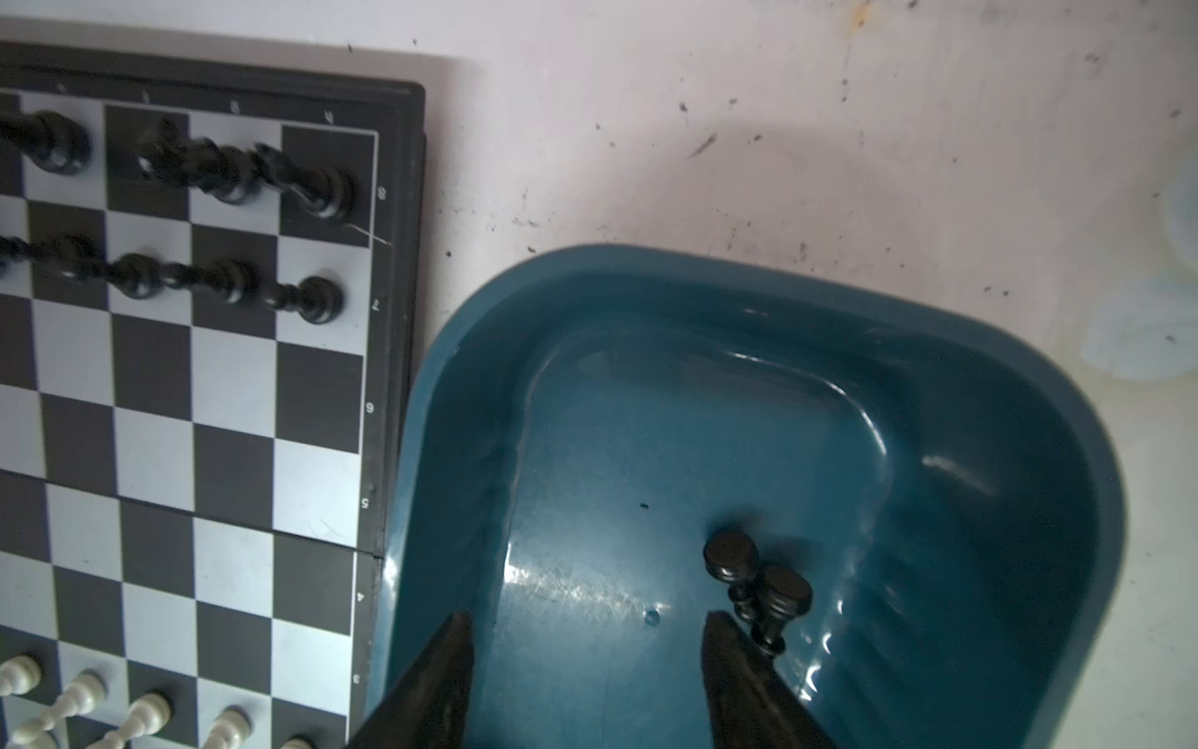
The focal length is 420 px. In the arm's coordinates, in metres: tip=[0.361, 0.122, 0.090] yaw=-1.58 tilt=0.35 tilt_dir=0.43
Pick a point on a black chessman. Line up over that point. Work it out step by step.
Black chessman: at (193, 154)
Where the gripper would land: (611, 503)
Error right in the image ~ -0.130 m
Error up in the image ~ 0.116 m
Image right, in the arm's axes = (cos(yaw), sin(yaw)) = (cos(-1.58), sin(-1.58)) = (-0.009, -1.000)
Image up, in the arm's axes = (-sin(yaw), cos(yaw)) = (1.000, -0.009)
Move = error right * image right + error up * image up = -0.130 * (-0.009, -1.000) + 0.116 * (1.000, -0.009) = (0.117, 0.129) m
New position = tip + move = (0.361, 0.122) + (0.117, 0.129) = (0.478, 0.251) m
Distance to move = sqrt(0.117**2 + 0.129**2) = 0.174 m
Lined up to begin with (within 0.02 m)? 0.174 >= 0.02, so no
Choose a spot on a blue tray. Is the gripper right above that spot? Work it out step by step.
Blue tray: at (646, 396)
Where the gripper would land: (611, 503)
Error right in the image ~ 0.014 m
Error up in the image ~ 0.040 m
Image right, in the arm's axes = (cos(yaw), sin(yaw)) = (cos(-1.58), sin(-1.58)) = (-0.009, -1.000)
Image up, in the arm's axes = (-sin(yaw), cos(yaw)) = (1.000, -0.009)
Move = error right * image right + error up * image up = 0.014 * (-0.009, -1.000) + 0.040 * (1.000, -0.009) = (0.040, -0.014) m
New position = tip + move = (0.361, 0.122) + (0.040, -0.014) = (0.401, 0.108) m
Distance to move = sqrt(0.040**2 + (-0.014)**2) = 0.042 m
Lined up (within 0.02 m)? 0.042 >= 0.02, so no
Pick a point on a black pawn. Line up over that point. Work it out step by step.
Black pawn: at (314, 298)
Where the gripper would land: (611, 503)
Error right in the image ~ -0.100 m
Error up in the image ~ 0.074 m
Image right, in the arm's axes = (cos(yaw), sin(yaw)) = (cos(-1.58), sin(-1.58)) = (-0.009, -1.000)
Image up, in the arm's axes = (-sin(yaw), cos(yaw)) = (1.000, -0.009)
Move = error right * image right + error up * image up = -0.100 * (-0.009, -1.000) + 0.074 * (1.000, -0.009) = (0.075, 0.099) m
New position = tip + move = (0.361, 0.122) + (0.075, 0.099) = (0.436, 0.221) m
Distance to move = sqrt(0.075**2 + 0.099**2) = 0.124 m
Lined up to begin with (within 0.02 m)? 0.124 >= 0.02, so no
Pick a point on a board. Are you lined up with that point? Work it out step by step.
Board: at (201, 432)
Where the gripper would land: (611, 503)
Error right in the image ~ -0.161 m
Error up in the image ~ 0.027 m
Image right, in the arm's axes = (cos(yaw), sin(yaw)) = (cos(-1.58), sin(-1.58)) = (-0.009, -1.000)
Image up, in the arm's axes = (-sin(yaw), cos(yaw)) = (1.000, -0.009)
Move = error right * image right + error up * image up = -0.161 * (-0.009, -1.000) + 0.027 * (1.000, -0.009) = (0.028, 0.161) m
New position = tip + move = (0.361, 0.122) + (0.028, 0.161) = (0.389, 0.283) m
Distance to move = sqrt(0.028**2 + 0.161**2) = 0.163 m
Lined up (within 0.02 m)? 0.163 >= 0.02, so no
